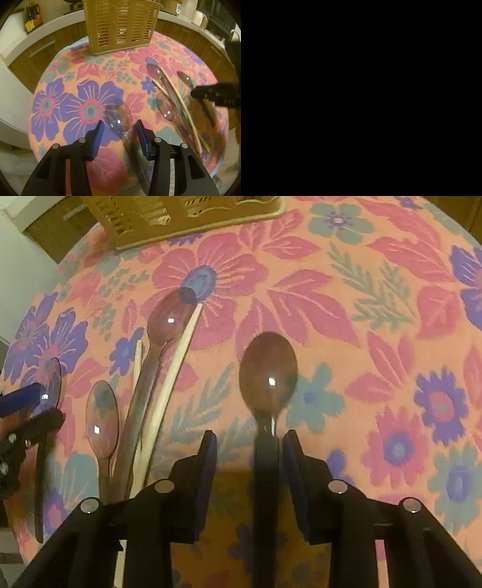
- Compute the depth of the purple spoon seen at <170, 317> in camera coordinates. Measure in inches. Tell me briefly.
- 6.7 inches, roughly.
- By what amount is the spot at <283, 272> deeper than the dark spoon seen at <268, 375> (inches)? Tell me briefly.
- 1.1 inches.
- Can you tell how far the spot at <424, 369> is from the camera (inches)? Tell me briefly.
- The spot at <424, 369> sits about 4.7 inches away.
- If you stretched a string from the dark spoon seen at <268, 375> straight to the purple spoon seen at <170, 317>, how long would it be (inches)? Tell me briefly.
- Approximately 3.4 inches.
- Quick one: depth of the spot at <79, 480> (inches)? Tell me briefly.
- Roughly 5.9 inches from the viewpoint.
